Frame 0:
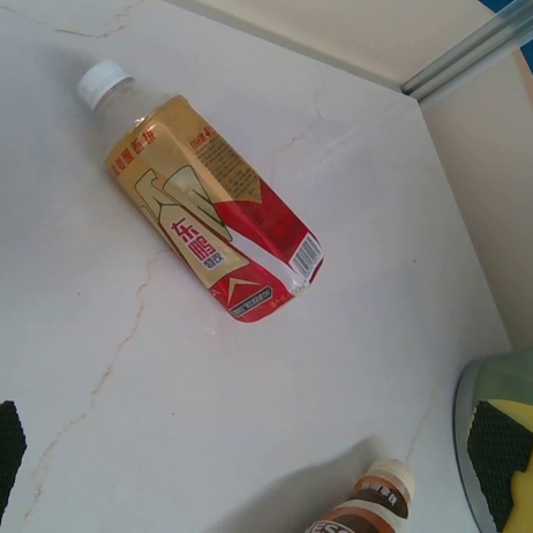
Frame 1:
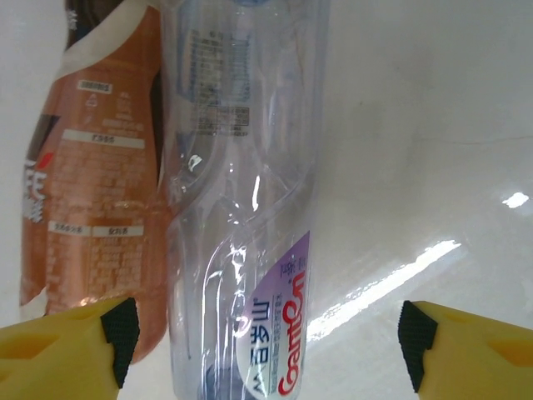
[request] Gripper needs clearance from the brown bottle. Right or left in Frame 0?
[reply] left
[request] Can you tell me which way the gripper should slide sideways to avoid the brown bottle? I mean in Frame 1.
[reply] right
